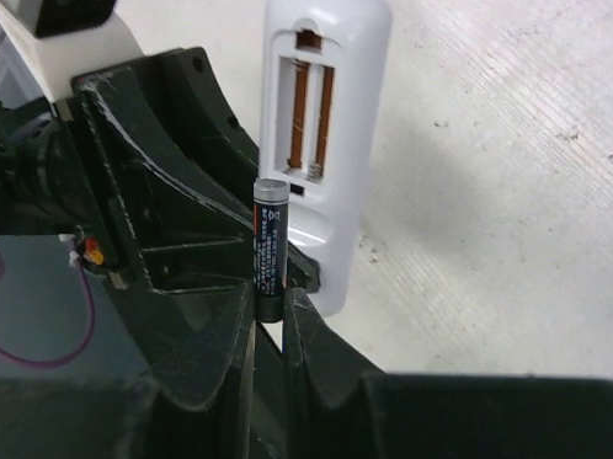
- Which object has the greater depth, point (341, 159) or point (520, 12)?
- point (520, 12)
- Let me know the depth of the remote @ (324, 76). A rough figure will do.
- 17 centimeters
- Guess how far point (576, 106) is from the lens. A rough figure will do.
- 31 centimeters
- From the camera, how far is point (33, 276)? A rough figure will do.
- 56 centimeters
